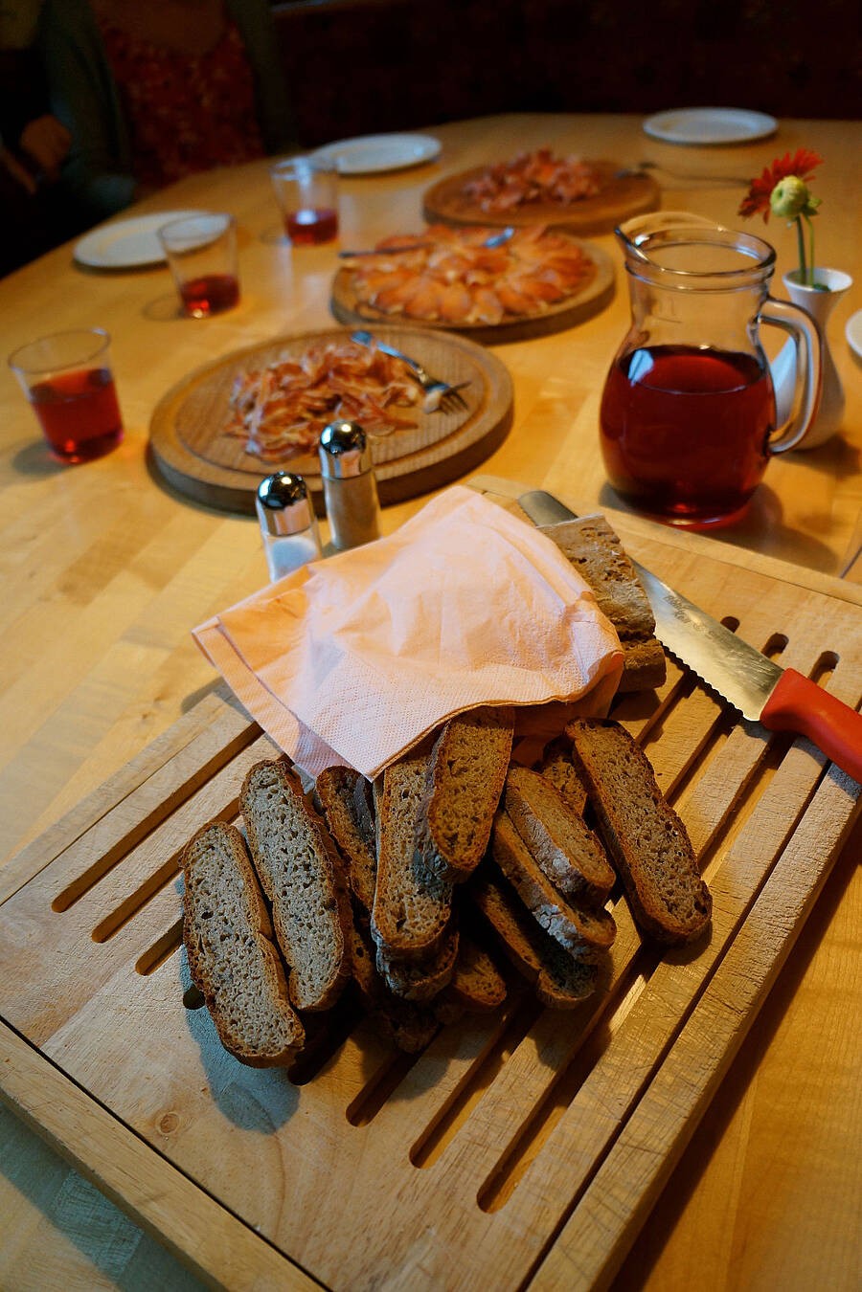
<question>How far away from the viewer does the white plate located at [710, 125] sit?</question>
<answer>about 154.3 centimetres</answer>
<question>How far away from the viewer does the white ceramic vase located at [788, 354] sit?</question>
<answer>about 89.5 centimetres</answer>
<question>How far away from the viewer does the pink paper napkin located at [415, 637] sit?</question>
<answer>about 67.0 centimetres</answer>
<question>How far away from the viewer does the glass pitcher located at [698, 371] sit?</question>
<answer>about 78.9 centimetres</answer>
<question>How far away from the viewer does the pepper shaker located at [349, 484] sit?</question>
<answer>about 79.5 centimetres</answer>
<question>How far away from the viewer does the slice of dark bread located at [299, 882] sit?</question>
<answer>about 60.3 centimetres</answer>
